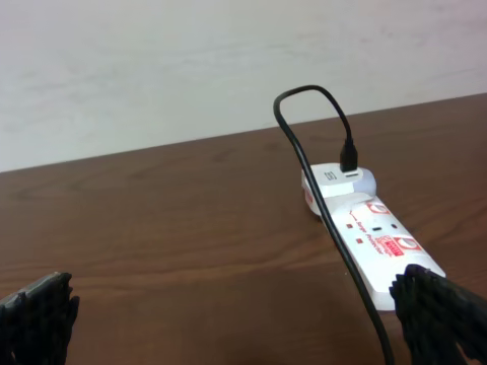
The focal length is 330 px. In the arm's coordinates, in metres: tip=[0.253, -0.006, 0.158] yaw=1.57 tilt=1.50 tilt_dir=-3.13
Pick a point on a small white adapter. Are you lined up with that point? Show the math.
Small white adapter: at (345, 183)
Spot straight below the gripper: below the image
Offset right in the image ≈ 0.105 m
Offset up in the image ≈ 0.225 m
Image right, in the arm's axes = (cos(yaw), sin(yaw)) = (cos(1.57), sin(1.57)) = (0.001, 1.000)
Image up, in the arm's axes = (-sin(yaw), cos(yaw)) = (-1.000, 0.001)
Move = offset right * image right + offset up * image up = 0.105 * (0.001, 1.000) + 0.225 * (-1.000, 0.001) = (-0.225, 0.105) m
New position = tip + move = (0.253, -0.006) + (-0.225, 0.105) = (0.028, 0.099) m
Distance to move = sqrt((-0.225)^2 + 0.105^2) = 0.248 m
Lined up (within 0.02 m)? 0.248 >= 0.02, so no
